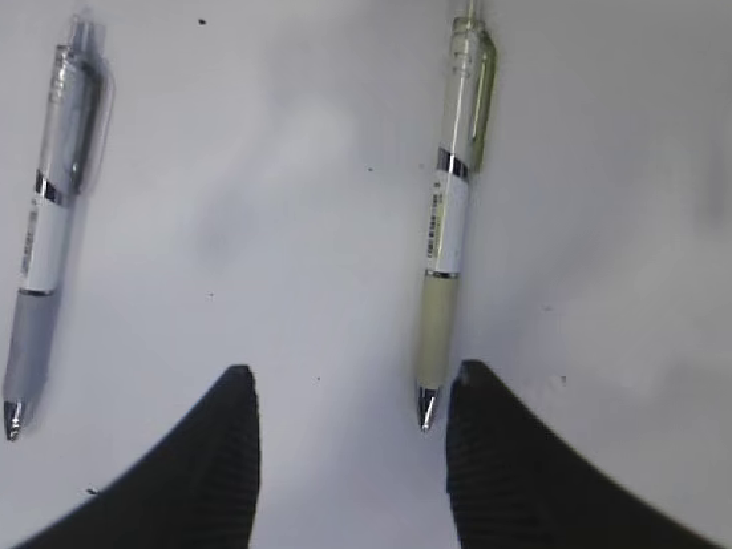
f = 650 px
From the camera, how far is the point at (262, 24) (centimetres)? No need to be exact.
22 centimetres
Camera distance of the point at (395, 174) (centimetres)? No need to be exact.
22 centimetres
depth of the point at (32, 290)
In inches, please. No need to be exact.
9 inches
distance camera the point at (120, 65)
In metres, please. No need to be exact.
0.22 metres
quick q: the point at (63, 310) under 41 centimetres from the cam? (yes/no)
yes
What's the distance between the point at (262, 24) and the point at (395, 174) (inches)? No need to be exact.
3 inches
